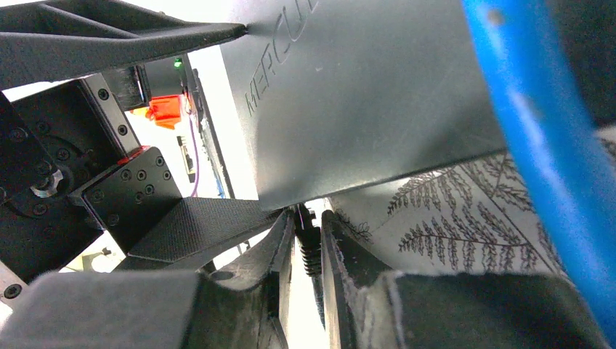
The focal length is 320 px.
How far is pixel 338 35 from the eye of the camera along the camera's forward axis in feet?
0.241

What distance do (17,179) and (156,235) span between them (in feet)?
0.221

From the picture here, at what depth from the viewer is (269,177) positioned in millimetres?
142

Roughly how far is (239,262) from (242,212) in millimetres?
90

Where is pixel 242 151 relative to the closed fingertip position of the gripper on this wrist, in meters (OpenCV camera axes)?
(-0.063, -0.043, 0.145)

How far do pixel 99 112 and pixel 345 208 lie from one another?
0.134m

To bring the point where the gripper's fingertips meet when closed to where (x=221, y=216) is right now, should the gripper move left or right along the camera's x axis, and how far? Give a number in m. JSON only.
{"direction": "left", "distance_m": 0.049}

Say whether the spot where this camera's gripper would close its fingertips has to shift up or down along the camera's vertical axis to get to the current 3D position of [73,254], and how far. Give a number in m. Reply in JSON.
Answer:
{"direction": "down", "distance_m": 0.020}

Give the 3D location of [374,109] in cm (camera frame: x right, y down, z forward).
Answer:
(1.4, -1.5, 6.8)

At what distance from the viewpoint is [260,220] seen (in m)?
0.166

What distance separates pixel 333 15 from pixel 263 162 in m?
0.081

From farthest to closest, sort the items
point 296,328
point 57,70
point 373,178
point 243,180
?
point 243,180 > point 296,328 > point 57,70 > point 373,178

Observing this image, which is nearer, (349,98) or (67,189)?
(349,98)

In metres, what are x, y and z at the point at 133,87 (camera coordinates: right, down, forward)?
(-0.273, -0.139, 0.479)

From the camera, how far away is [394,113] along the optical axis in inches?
2.49

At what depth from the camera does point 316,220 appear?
0.158 m

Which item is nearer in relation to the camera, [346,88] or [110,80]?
[346,88]

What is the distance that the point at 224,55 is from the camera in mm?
159

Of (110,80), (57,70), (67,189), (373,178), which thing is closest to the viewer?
(373,178)

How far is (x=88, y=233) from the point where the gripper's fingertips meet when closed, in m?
0.116

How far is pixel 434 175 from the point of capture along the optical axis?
0.086m

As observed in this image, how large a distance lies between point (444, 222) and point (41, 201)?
17.0 centimetres

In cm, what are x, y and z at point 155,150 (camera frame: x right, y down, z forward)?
(-9.1, -1.6, 18.3)

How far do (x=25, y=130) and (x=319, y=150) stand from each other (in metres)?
0.121

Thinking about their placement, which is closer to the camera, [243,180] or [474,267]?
[474,267]

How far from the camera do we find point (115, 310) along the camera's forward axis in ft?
0.104

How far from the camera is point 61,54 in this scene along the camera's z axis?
9.9cm
